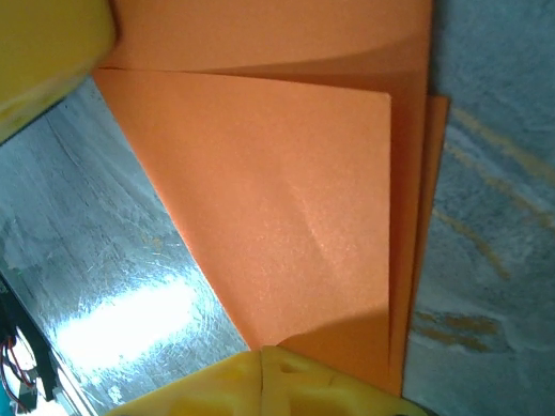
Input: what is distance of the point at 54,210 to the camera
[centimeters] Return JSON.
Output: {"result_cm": 18.0}
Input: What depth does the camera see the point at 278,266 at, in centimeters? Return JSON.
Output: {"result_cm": 7.9}
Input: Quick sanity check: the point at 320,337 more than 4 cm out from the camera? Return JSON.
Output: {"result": true}
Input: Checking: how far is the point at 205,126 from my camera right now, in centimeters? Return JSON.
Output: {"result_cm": 8.1}
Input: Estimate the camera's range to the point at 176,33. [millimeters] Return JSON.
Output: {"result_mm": 79}
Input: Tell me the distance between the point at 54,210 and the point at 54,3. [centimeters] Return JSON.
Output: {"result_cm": 11.9}
